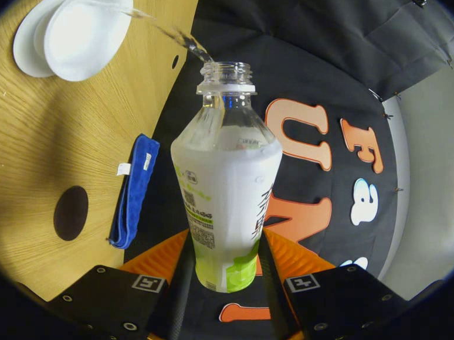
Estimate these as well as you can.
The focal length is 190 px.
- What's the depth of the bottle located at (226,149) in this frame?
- 3.2 inches.
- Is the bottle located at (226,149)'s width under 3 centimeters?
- No.
